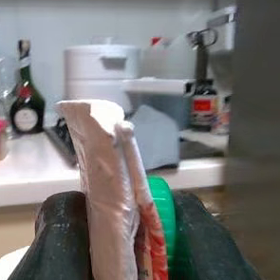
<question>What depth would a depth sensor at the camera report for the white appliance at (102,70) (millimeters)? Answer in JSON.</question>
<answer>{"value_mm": 885}</answer>
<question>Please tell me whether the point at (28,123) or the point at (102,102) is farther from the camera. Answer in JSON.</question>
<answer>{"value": "point at (28,123)"}</answer>
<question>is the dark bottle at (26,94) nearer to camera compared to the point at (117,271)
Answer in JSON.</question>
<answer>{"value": false}</answer>
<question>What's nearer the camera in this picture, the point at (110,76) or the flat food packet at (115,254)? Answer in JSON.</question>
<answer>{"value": "flat food packet at (115,254)"}</answer>
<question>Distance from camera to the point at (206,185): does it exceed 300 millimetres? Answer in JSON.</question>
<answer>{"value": true}</answer>
